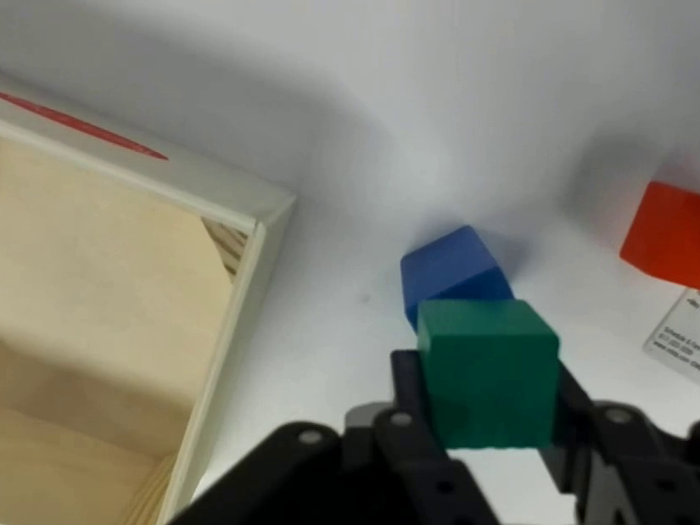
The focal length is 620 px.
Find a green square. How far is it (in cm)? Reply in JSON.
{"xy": [489, 344], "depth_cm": 14.0}
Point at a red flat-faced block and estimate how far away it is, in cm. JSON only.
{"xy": [696, 234], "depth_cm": 19.6}
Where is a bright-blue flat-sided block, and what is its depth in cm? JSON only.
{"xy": [450, 270], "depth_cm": 19.0}
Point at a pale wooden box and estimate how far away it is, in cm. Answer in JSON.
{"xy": [47, 248], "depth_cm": 23.8}
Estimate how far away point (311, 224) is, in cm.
23.1
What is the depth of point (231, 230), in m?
0.17
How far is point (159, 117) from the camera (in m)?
0.22
